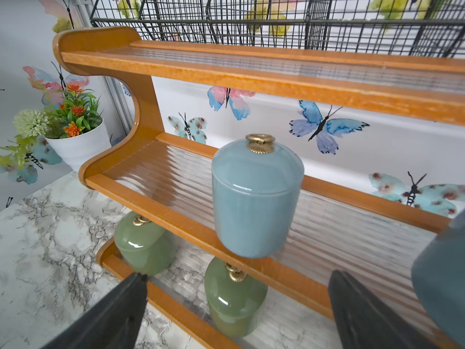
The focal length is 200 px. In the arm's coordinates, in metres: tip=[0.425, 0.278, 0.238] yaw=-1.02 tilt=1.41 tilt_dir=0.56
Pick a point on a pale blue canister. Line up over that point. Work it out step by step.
Pale blue canister: pixel (258, 170)
Going straight down, the gripper lands at: (241, 338)
Offset right in the picture ≈ 0.012 m
Offset up in the picture ≈ 0.067 m
Picture right, in the arm's axes = (cos(yaw), sin(yaw)) = (cos(-1.02), sin(-1.02)) = (0.523, -0.852)
Picture up, in the arm's axes = (-sin(yaw), cos(yaw)) = (0.852, 0.523)
Move = offset right × picture right + offset up × picture up = 0.012 × (0.523, -0.852) + 0.067 × (0.852, 0.523) = (0.063, 0.025) m
Target = tip + move = (0.425, 0.278) + (0.063, 0.025) = (0.488, 0.303) m
Length of the move = √(0.063² + 0.025²) = 0.068 m
Already lined up (within 0.02 m)? 0.068 ≥ 0.02, so no
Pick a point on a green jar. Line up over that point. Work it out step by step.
Green jar: pixel (145, 244)
Going straight down, the gripper lands at: (241, 338)
Offset right in the picture ≈ -0.125 m
Offset up in the picture ≈ 0.112 m
Picture right, in the arm's axes = (cos(yaw), sin(yaw)) = (cos(-1.02), sin(-1.02)) = (0.523, -0.852)
Picture up, in the arm's axes = (-sin(yaw), cos(yaw)) = (0.852, 0.523)
Move = offset right × picture right + offset up × picture up = -0.125 × (0.523, -0.852) + 0.112 × (0.852, 0.523) = (0.030, 0.165) m
Target = tip + move = (0.425, 0.278) + (0.030, 0.165) = (0.455, 0.443) m
Length of the move = √(0.030² + 0.165²) = 0.168 m
Already lined up (within 0.02 m)? 0.168 ≥ 0.02, so no
